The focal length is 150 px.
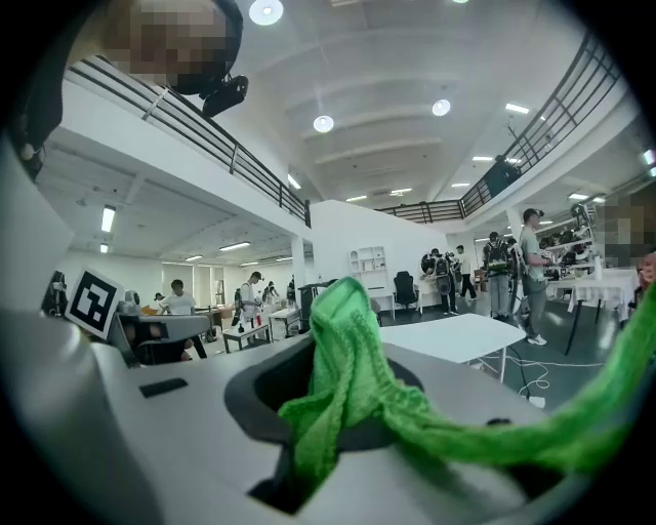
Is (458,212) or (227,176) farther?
(458,212)

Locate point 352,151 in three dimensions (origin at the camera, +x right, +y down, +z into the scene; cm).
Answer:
(96.5, -419.0, 518.1)

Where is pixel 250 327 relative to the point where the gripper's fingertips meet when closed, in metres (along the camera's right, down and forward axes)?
(-1.164, 0.981, 2.019)

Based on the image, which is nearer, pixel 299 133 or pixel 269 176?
pixel 269 176

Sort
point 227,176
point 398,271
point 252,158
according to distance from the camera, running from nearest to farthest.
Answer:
point 227,176 → point 252,158 → point 398,271

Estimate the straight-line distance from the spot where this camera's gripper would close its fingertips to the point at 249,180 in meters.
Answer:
3.218

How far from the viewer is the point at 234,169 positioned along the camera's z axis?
2027 mm

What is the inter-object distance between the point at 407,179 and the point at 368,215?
4697 mm

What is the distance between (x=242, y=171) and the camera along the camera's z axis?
2516mm

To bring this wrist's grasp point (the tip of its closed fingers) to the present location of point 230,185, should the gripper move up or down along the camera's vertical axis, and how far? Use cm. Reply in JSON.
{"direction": "up", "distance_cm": 113.6}

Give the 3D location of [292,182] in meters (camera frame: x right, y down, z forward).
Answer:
(-1.450, -3.313, 6.052)

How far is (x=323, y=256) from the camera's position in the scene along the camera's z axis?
14.558 ft

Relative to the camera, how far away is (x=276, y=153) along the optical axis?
3.572m

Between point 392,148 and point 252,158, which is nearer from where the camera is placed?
point 252,158

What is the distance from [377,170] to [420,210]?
273.6 cm

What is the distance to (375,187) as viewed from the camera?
738.7 centimetres

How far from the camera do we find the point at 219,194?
1730mm

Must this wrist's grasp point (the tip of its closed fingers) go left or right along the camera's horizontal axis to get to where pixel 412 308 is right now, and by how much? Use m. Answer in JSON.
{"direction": "right", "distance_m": 2.213}

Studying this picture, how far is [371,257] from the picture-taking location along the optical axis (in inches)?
155.51

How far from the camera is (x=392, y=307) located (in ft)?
11.618

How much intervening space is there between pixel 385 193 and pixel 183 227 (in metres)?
8.563

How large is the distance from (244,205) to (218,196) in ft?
1.515

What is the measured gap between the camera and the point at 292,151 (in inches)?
164.44

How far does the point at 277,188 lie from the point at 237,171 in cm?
122.2

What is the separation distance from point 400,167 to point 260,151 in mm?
5841

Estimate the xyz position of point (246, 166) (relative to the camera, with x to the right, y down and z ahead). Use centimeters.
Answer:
(-160.8, -187.5, 261.3)

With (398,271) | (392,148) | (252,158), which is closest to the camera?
(252,158)
